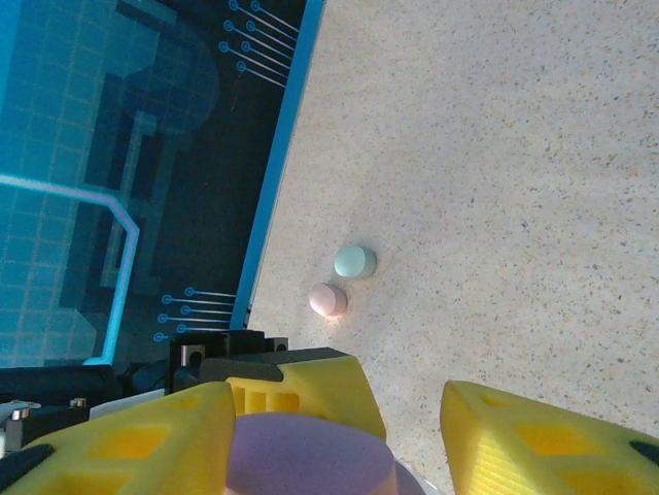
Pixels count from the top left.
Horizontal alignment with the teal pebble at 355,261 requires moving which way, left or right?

Right, judging by the image.

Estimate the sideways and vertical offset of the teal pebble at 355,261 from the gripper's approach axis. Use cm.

The gripper should go 2.8 centimetres to the right and 16.6 centimetres down.

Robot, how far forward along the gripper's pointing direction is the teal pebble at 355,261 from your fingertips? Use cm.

Approximately 38.8 centimetres.

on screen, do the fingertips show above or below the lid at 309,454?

In the image, the fingertips are above the lid at 309,454.

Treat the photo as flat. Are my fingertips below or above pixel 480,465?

In the photo, the fingertips are above pixel 480,465.

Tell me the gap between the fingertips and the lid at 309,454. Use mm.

Approximately 15 millimetres.

